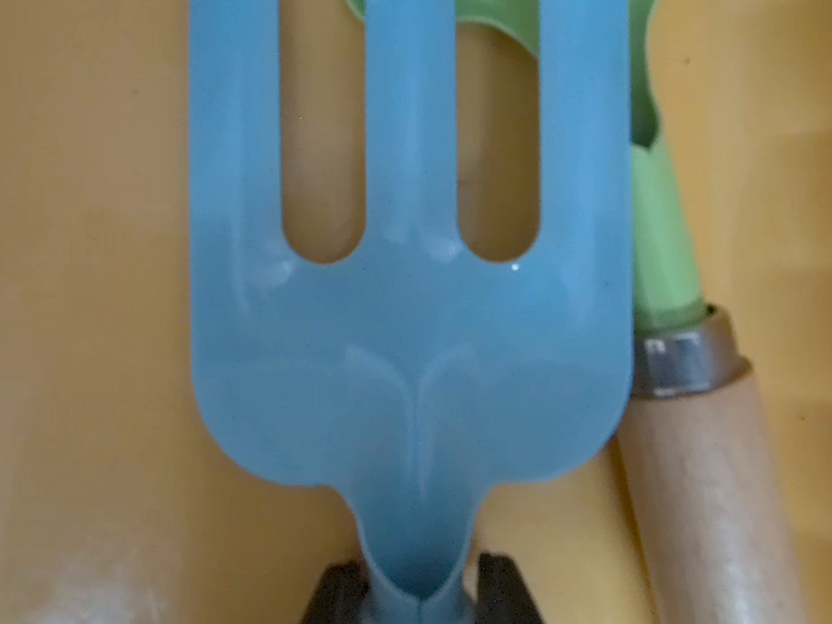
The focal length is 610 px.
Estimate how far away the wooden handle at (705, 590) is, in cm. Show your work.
Actual span ~ 2.0 cm
Edge pixels: (655, 601), (795, 571)
Span in pixels = sqrt((795 - 655)**2 + (601 - 571)**2) = 143 px
Distance from the camera = focal length * actual span / span in pixels = 610 * 2.0 / 143 = 8.5 cm
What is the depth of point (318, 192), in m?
0.096
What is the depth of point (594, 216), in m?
0.085
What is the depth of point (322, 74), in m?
0.095
